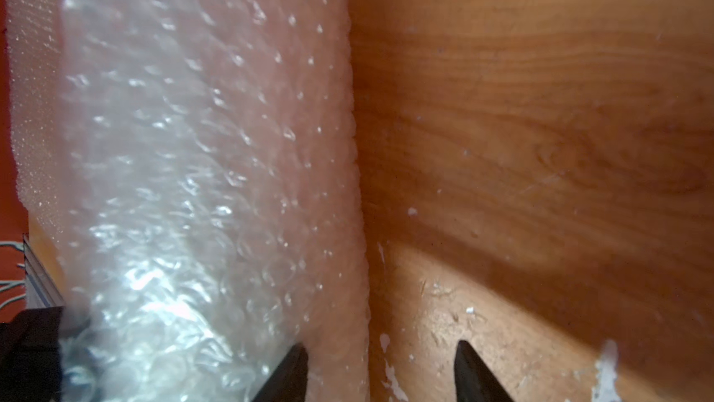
Q1. Compute the depth of the bubble wrap seen at (174, 75) in camera coordinates. (Unit: cm) Digits only.
A1. 7.4

Q2. Please state the horizontal and vertical adjustment that aligns the gripper's axis with the bubble wrap seen at (174, 75). (Unit: cm)
A2. 5.6 left, then 8.2 up

